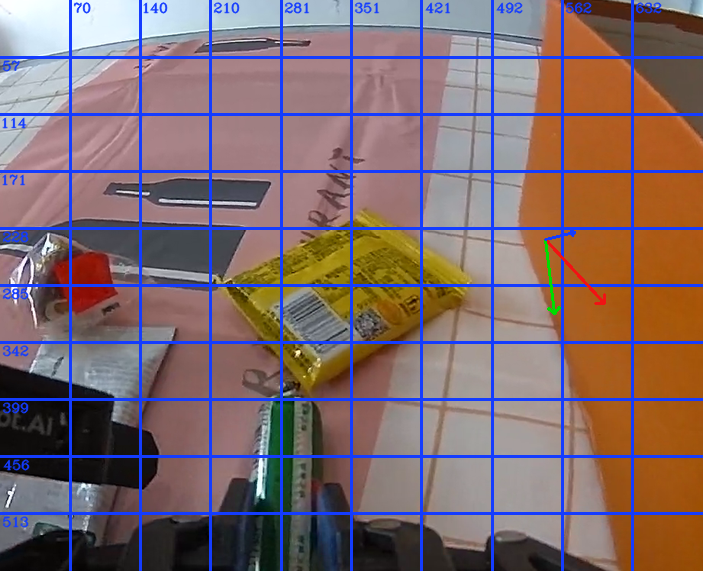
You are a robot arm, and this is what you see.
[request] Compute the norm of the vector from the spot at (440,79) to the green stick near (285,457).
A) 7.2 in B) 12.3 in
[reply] B
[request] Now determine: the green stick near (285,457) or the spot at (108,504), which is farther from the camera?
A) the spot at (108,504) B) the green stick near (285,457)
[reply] A
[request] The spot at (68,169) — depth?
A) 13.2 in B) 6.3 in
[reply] A
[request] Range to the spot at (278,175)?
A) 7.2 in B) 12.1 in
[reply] B
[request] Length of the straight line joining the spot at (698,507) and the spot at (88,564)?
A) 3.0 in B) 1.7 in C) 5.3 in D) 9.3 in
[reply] C
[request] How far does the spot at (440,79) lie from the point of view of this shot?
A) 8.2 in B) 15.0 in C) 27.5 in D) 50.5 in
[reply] B
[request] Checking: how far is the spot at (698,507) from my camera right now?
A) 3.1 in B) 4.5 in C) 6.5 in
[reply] B
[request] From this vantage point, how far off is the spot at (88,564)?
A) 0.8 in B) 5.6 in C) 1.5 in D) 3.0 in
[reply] D
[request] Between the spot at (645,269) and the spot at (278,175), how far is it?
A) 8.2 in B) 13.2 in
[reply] A
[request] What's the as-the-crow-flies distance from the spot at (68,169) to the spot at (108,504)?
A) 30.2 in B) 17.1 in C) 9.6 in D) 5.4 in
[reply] C
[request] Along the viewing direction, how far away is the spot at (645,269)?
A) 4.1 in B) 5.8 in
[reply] B
